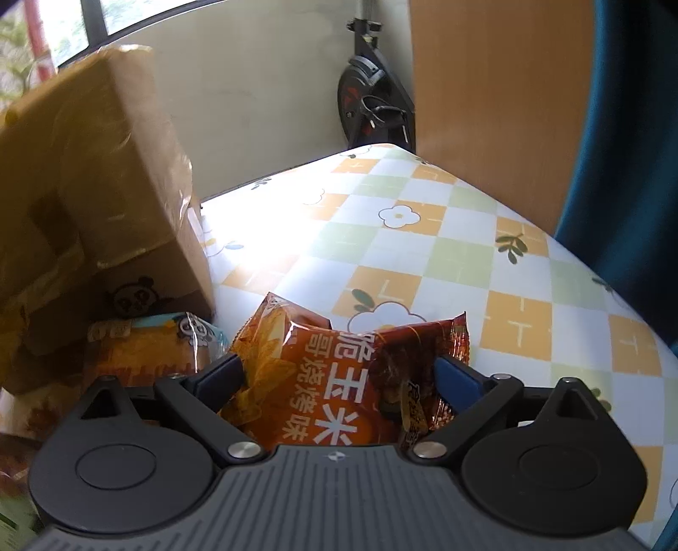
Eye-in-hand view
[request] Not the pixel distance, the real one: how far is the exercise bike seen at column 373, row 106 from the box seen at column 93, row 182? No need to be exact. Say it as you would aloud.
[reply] eighty-seven centimetres
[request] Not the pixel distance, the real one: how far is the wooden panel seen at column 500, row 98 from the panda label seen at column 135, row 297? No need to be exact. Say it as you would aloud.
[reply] thirty-nine centimetres
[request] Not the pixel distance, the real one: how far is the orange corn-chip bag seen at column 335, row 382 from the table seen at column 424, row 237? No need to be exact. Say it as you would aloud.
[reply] twenty centimetres
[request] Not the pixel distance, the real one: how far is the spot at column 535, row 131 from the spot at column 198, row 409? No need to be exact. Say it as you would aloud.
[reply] thirty-five centimetres
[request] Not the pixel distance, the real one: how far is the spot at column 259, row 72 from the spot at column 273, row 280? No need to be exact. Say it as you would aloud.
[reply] one hundred forty-two centimetres
